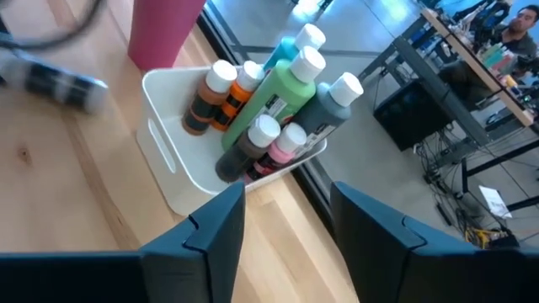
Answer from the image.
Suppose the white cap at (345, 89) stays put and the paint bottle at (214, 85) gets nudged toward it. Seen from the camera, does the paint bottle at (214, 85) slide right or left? right
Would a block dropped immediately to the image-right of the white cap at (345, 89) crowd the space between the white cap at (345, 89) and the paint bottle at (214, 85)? no
